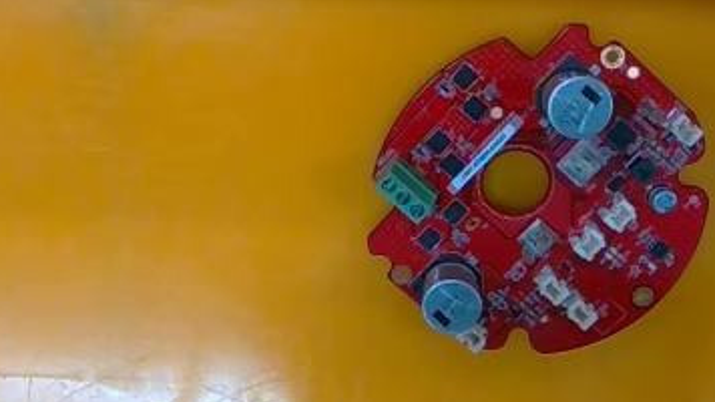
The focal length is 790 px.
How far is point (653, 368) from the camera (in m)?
0.252
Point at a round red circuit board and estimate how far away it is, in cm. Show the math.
Position in the image: (541, 191)
Endpoints: (424, 311), (657, 78)
Apparent size = sqrt((657 - 424)^2 + (311 - 78)^2) = 330 px
Real size ≈ 8.8 cm
Depth = focal length * real size / apparent size = 790 * 8.8 / 330 = 21.1 cm
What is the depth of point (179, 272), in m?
0.235
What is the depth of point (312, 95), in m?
0.217
